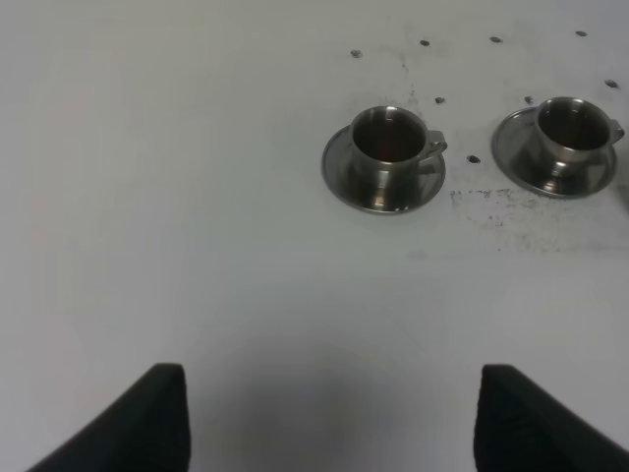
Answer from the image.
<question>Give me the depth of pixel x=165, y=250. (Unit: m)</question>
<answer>0.40</answer>
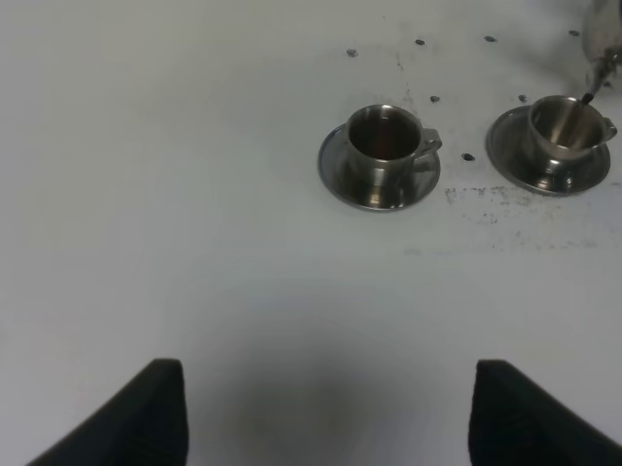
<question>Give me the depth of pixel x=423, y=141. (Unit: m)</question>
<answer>0.42</answer>
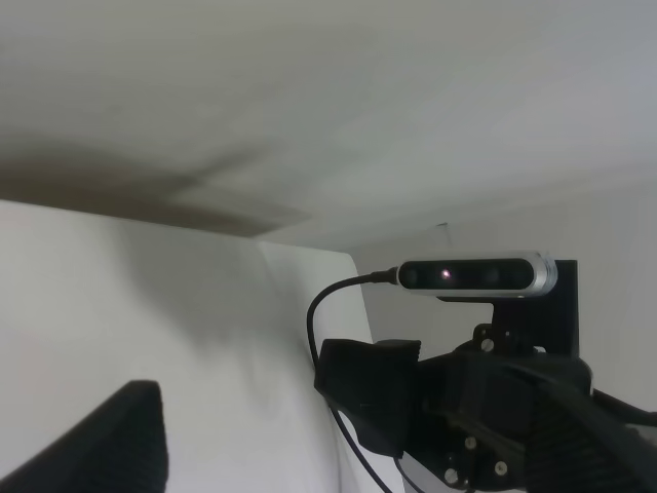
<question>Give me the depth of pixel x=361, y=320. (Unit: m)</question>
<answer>0.64</answer>
